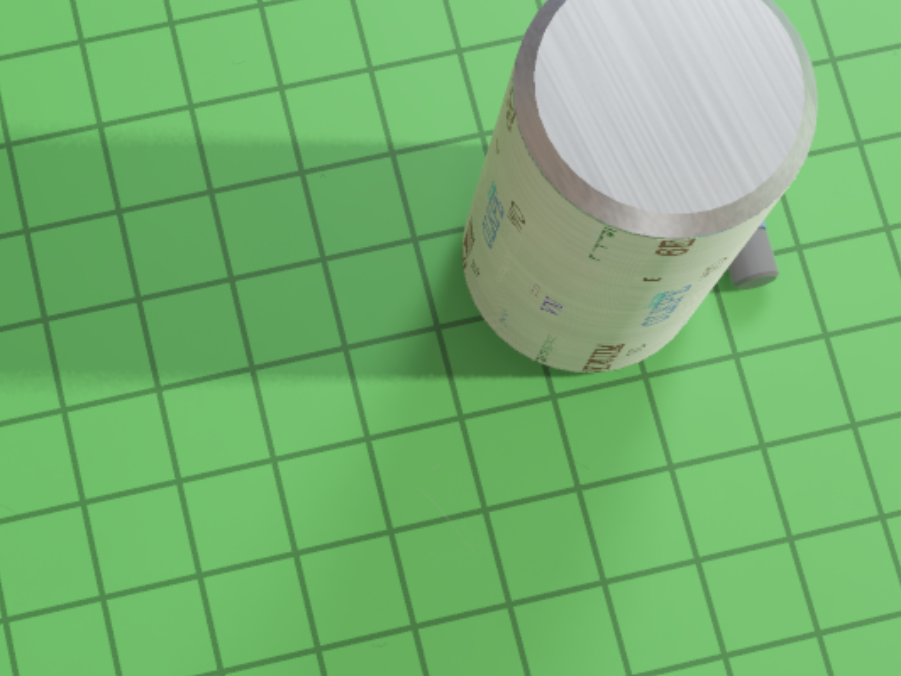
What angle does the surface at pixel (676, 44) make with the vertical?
90 degrees

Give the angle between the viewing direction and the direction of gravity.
16 degrees

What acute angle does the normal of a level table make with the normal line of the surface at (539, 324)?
90 degrees

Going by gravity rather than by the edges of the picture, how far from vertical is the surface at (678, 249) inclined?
0 degrees

